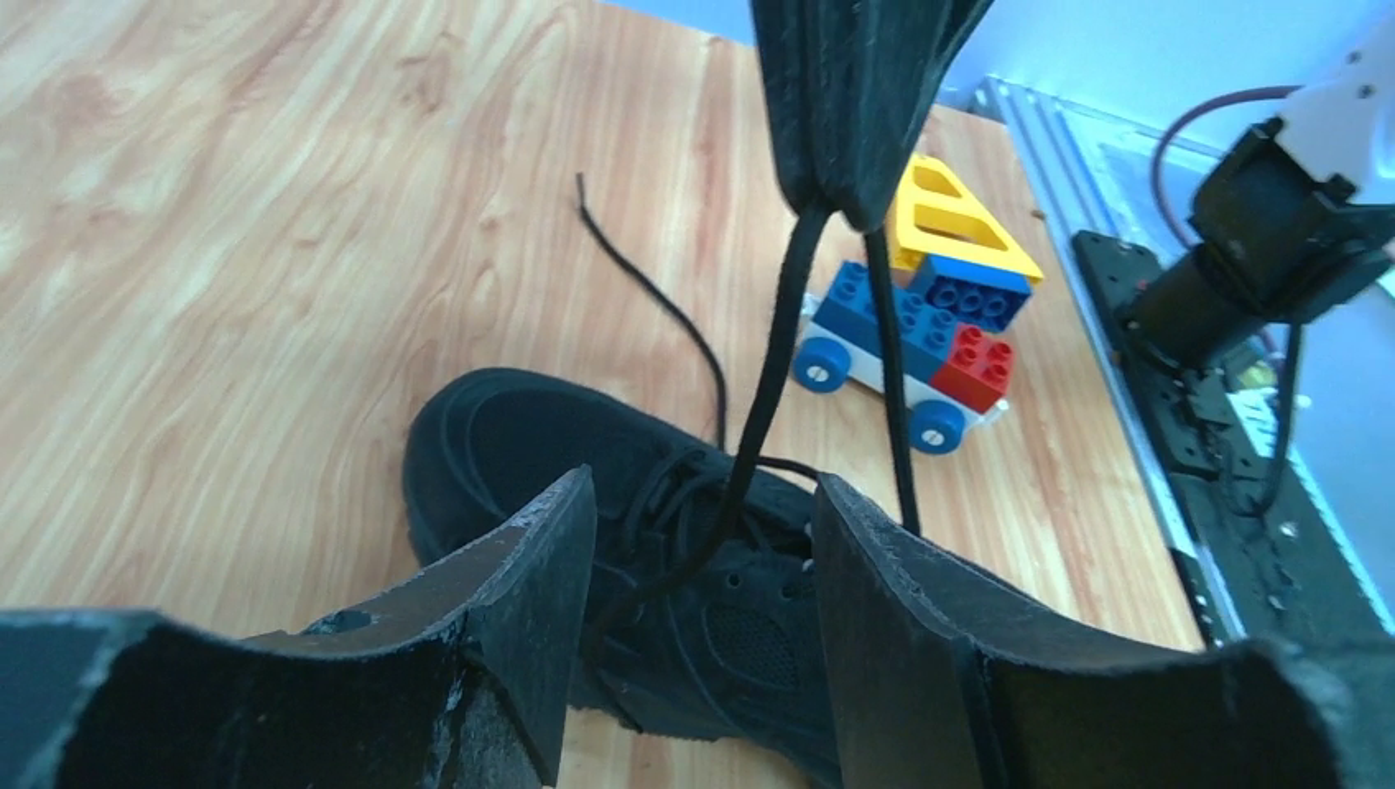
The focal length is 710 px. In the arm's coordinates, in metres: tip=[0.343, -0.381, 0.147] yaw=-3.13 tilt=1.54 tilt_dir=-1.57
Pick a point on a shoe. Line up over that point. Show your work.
Shoe: at (709, 673)
Spot straight below the gripper: (704, 484)
Offset right in the image ≈ 0.018 m
Offset up in the image ≈ -0.018 m
Image right, in the arm's axes = (cos(yaw), sin(yaw)) = (cos(-3.13), sin(-3.13)) = (-1.000, -0.012)
Image up, in the arm's axes = (-sin(yaw), cos(yaw)) = (0.012, -1.000)
Move = offset right × image right + offset up × image up = 0.018 × (-1.000, -0.012) + (-0.018) × (0.012, -1.000) = (-0.018, 0.018) m
Target = tip + move = (0.343, -0.381) + (-0.018, 0.018) = (0.325, -0.363) m
Length of the move = √((-0.018)² + 0.018²) = 0.025 m
Already lined up (within 0.02 m)? 0.025 ≥ 0.02, so no
